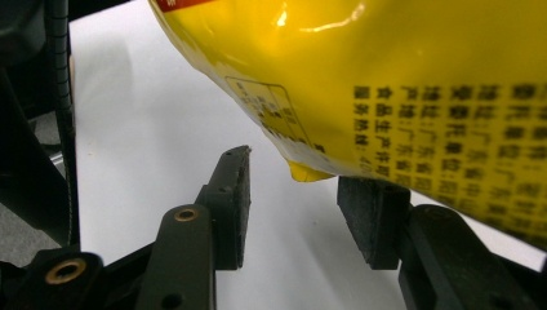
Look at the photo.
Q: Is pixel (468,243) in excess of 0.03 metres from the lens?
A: Yes.
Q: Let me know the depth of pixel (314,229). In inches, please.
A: Approx. 5.5 inches.
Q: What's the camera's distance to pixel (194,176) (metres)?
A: Approx. 0.168 metres.
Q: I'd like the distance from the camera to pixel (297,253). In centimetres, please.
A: Approx. 13.5 centimetres.
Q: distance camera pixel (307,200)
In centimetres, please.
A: Approx. 14.9 centimetres.
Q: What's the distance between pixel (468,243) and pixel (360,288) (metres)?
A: Approx. 0.073 metres.
